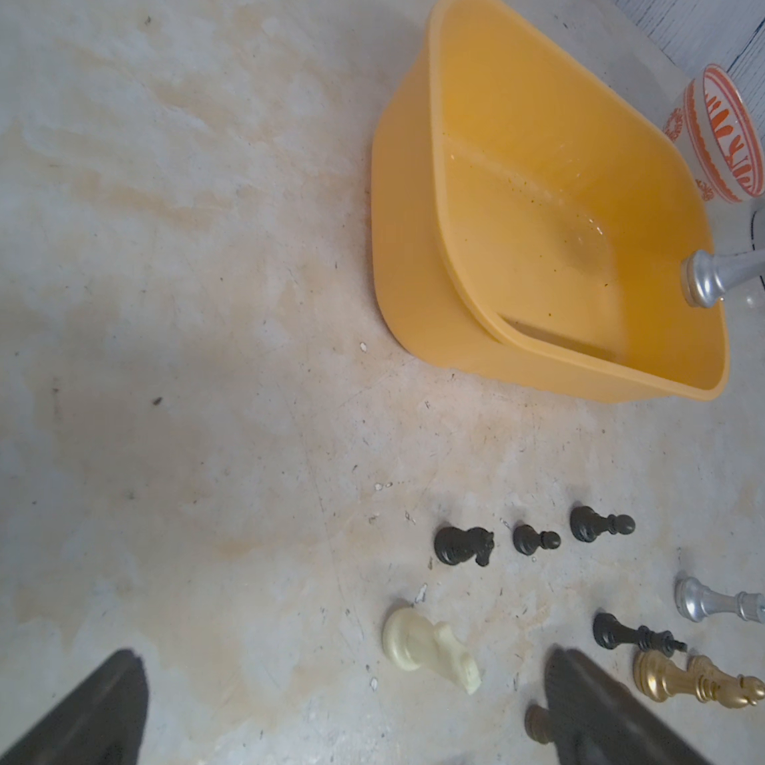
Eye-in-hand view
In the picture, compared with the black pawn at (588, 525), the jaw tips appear lower.
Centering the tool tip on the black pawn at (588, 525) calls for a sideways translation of 0.15 metres right.
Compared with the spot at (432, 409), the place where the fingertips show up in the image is lower.
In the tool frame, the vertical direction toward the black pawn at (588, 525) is down.
